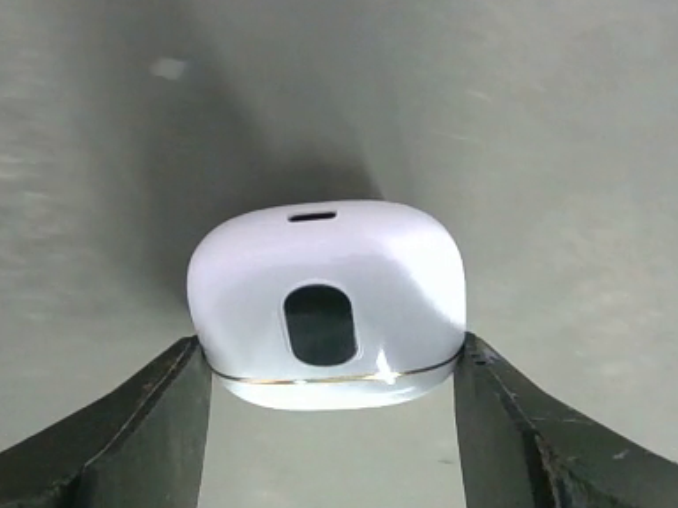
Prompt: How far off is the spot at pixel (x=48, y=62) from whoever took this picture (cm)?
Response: The depth of the spot at pixel (x=48, y=62) is 11.7 centimetres.

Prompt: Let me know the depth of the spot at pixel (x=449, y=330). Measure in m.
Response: The depth of the spot at pixel (x=449, y=330) is 0.133 metres.

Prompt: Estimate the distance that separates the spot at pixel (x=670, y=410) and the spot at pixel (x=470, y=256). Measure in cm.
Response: The estimated distance from the spot at pixel (x=470, y=256) to the spot at pixel (x=670, y=410) is 10.2 centimetres.

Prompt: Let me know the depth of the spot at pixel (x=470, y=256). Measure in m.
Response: The spot at pixel (x=470, y=256) lies at roughly 0.162 metres from the camera.

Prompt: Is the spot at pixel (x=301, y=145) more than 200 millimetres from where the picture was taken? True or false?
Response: False

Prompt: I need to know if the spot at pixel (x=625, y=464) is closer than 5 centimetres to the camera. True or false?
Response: False

